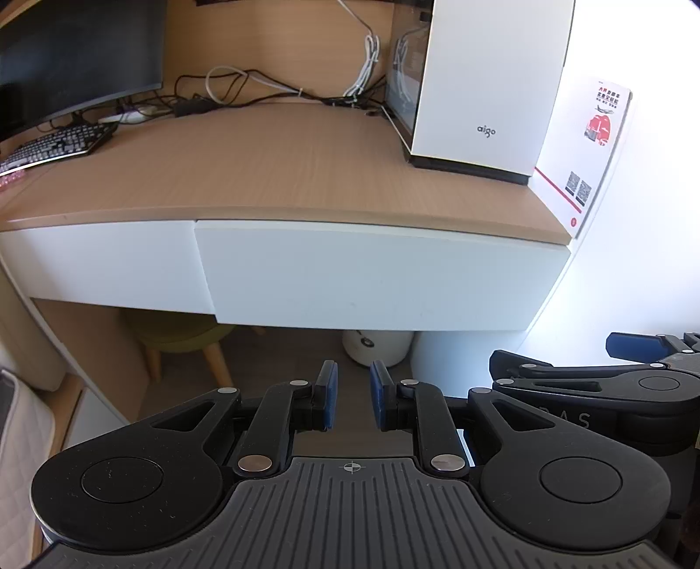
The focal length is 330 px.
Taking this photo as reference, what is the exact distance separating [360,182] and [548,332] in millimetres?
344

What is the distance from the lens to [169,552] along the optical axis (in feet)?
0.12

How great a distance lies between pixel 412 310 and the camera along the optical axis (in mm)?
456

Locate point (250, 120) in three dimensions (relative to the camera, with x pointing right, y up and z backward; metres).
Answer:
(-0.195, 0.355, -0.595)

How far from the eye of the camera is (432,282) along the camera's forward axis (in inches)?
16.53

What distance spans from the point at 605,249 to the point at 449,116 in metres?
0.27

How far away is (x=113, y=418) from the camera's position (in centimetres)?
71.5

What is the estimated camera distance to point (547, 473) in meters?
0.05

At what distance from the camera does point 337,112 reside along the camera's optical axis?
67.2cm

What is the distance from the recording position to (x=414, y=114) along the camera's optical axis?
0.42 m

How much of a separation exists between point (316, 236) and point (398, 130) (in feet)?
1.03

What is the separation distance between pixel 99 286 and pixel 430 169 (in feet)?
1.72

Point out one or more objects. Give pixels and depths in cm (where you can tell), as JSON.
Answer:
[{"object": "green stool", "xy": [184, 337], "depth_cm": 77.9}, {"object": "monitor", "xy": [75, 57]}, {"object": "white round bin", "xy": [379, 346], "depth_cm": 107.3}, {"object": "keyboard", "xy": [57, 145]}, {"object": "white computer case", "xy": [490, 79], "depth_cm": 35.9}, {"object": "leaning white card", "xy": [582, 153], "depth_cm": 33.7}]

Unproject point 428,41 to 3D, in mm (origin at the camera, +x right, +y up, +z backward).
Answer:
(103, 324, -329)

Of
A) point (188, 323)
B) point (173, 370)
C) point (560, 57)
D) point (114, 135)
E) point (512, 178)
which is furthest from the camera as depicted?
point (173, 370)

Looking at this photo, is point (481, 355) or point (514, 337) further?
point (481, 355)

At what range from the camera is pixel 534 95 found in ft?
1.21

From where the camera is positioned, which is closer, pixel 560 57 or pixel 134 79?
pixel 560 57
